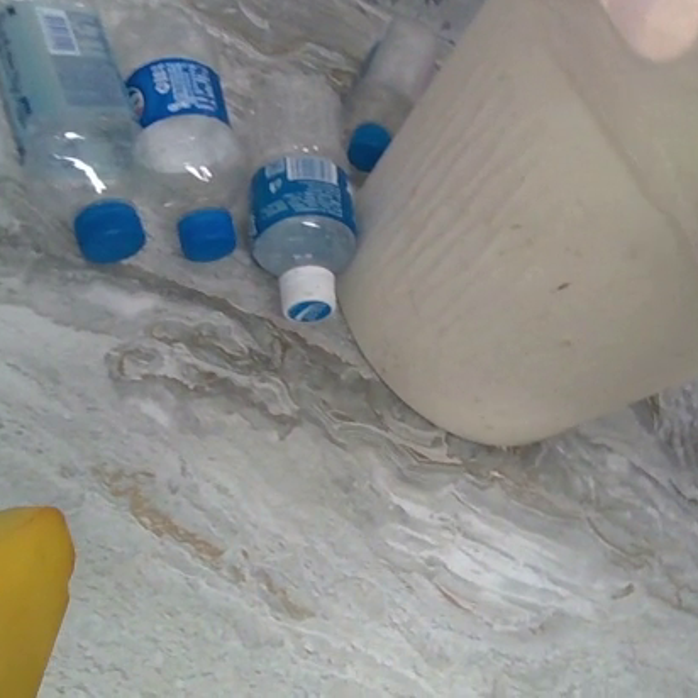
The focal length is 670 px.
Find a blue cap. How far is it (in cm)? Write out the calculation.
Position in the image: (109, 232)
Endpoints: (76, 239), (140, 223)
Apparent size = sqrt((140 - 76)**2 + (239 - 223)**2) = 66 px
Actual size ~ 3.1 cm
Distance from the camera = focal length * actual size / apparent size = 670 * 3.1 / 66 = 31.5 cm
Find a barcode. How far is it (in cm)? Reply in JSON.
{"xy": [61, 38], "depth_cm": 34.4}
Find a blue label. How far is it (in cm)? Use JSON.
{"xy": [173, 87], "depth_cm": 37.2}
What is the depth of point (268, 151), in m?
0.402
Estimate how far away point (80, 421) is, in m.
0.310
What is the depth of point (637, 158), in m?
0.236
